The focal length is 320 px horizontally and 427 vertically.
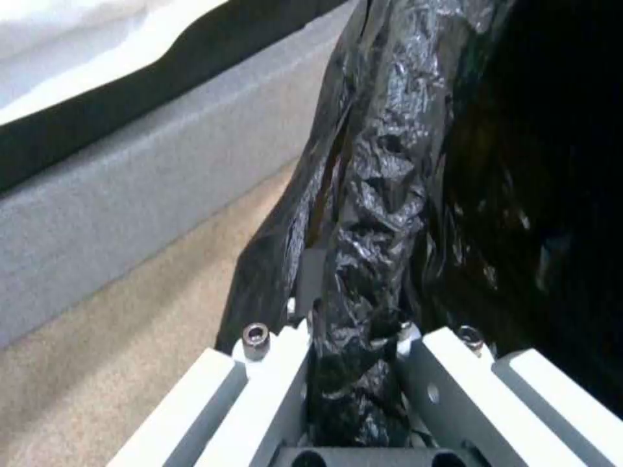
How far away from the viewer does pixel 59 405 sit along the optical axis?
1.219 feet

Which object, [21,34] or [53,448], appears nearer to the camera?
[21,34]

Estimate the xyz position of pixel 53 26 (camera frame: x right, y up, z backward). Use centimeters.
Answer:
(-15.5, 9.4, -18.7)

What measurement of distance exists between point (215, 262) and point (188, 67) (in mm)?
222

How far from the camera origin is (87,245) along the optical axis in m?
0.37

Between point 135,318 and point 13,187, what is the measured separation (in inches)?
7.57

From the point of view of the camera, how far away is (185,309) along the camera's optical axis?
0.45 meters

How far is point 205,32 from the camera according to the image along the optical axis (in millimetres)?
339

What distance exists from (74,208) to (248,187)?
0.867 feet

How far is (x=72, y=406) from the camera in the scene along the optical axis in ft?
1.23

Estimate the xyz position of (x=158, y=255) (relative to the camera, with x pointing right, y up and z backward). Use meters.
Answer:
(-0.237, -0.021, -0.481)

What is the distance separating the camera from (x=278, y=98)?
48.1 centimetres

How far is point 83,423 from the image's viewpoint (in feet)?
1.21

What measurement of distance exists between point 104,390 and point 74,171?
0.21m

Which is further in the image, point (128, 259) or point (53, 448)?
point (128, 259)

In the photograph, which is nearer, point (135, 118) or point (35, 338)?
point (135, 118)

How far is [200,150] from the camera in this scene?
41.7 centimetres
